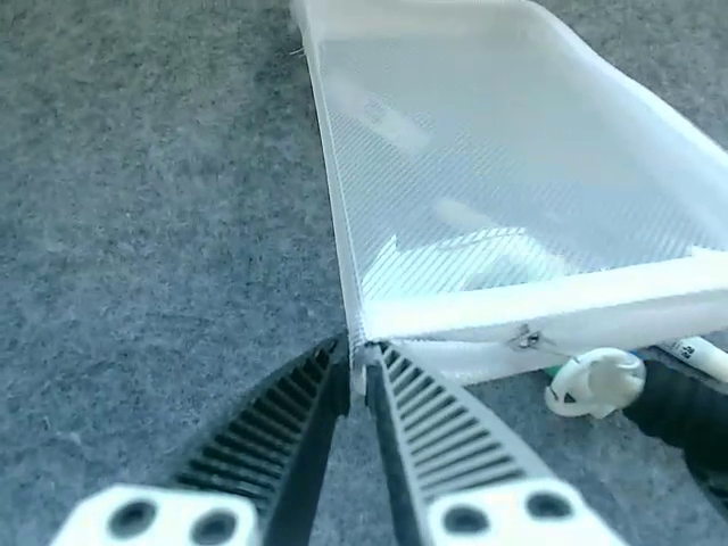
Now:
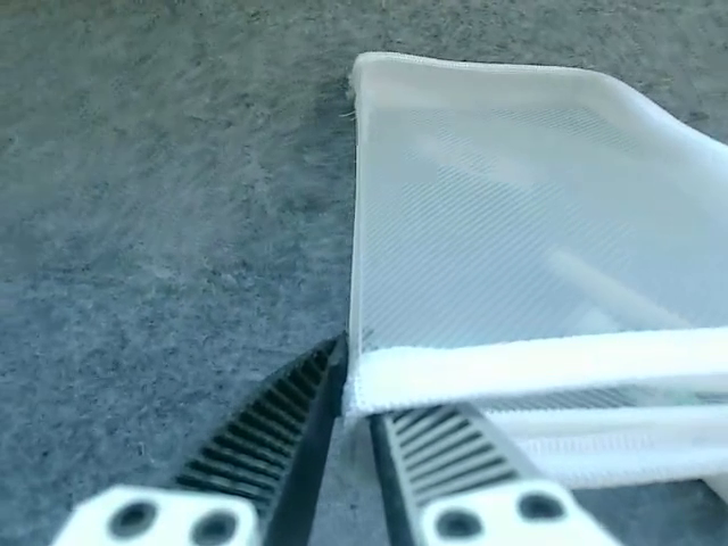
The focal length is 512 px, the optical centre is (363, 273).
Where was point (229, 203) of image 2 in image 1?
[122, 169]
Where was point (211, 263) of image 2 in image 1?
[106, 233]
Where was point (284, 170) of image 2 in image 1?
[180, 133]
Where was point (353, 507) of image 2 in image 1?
hidden
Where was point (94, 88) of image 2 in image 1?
out of view
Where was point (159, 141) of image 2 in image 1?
[43, 108]
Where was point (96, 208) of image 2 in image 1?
out of view
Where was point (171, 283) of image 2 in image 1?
[65, 256]
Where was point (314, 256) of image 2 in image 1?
[215, 220]
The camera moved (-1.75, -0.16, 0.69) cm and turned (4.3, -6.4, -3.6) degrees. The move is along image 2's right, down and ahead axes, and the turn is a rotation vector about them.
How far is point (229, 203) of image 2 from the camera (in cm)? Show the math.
Match in image 1: (122, 169)
Lens distortion: small
With the camera's turn undone = (122, 169) rotated by (-4.3, 6.4, 3.6) degrees = (197, 200)
Parallax in x = 197 - 229 = -32 px
Pixels from centre = 197 - 363 = -166 px
Depth = (focal length * move right - pixels from centre * move ahead) / parallax = (512 * (-1.75) - (-166) * 0.69) / (-32) = (-896 - (-114.54)) / (-32) = -781.46 / (-32) = 24.4 cm
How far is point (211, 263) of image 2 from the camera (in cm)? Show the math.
Match in image 1: (106, 233)
Lens distortion: small
With the camera's turn undone = (106, 233) rotated by (-4.3, 6.4, 3.6) degrees = (177, 259)
Parallax in x = 177 - 211 = -34 px
Pixels from centre = 177 - 363 = -186 px
Depth = (focal length * move right - pixels from centre * move ahead) / parallax = (512 * (-1.75) - (-186) * 0.69) / (-34) = (-896 - (-128.34)) / (-34) = -767.66 / (-34) = 22.6 cm
